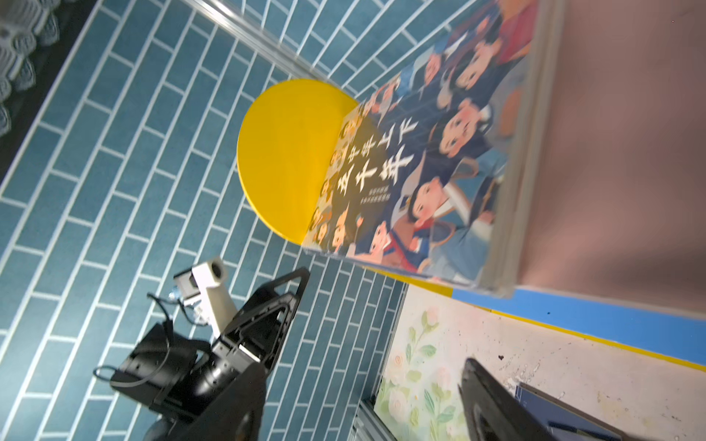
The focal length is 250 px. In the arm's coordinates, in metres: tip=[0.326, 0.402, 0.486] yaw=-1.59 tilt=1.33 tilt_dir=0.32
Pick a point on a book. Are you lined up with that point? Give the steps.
Book: pixel (423, 210)
Where the gripper would land if lowered straight down: (655, 424)
Gap right in the image ≈ 0.021 m (measured parallel to the ground, though from here the point appears left of the landing spot)
Gap up in the image ≈ 0.082 m
Image right, in the arm's axes = (cos(yaw), sin(yaw)) = (cos(-1.59), sin(-1.59)) = (-0.019, -1.000)
Image up, in the arm's axes = (-sin(yaw), cos(yaw)) = (1.000, -0.019)
Move = gap right × image right + gap up × image up = 0.021 × (-0.019, -1.000) + 0.082 × (1.000, -0.019) = (0.082, -0.023) m
Target = tip + move = (0.326, 0.402) + (0.082, -0.023) = (0.408, 0.379) m
Distance to move = √(0.082² + (-0.023)²) = 0.085 m
Lined up (within 0.02 m)? 0.085 ≥ 0.02, so no
